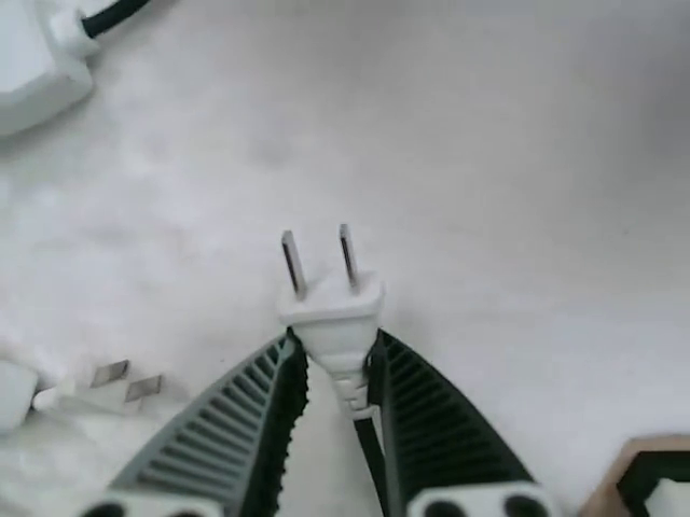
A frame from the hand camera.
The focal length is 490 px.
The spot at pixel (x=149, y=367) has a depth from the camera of 0.160 metres.
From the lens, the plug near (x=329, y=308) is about 0.116 metres away.
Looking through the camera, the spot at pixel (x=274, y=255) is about 0.140 metres away.
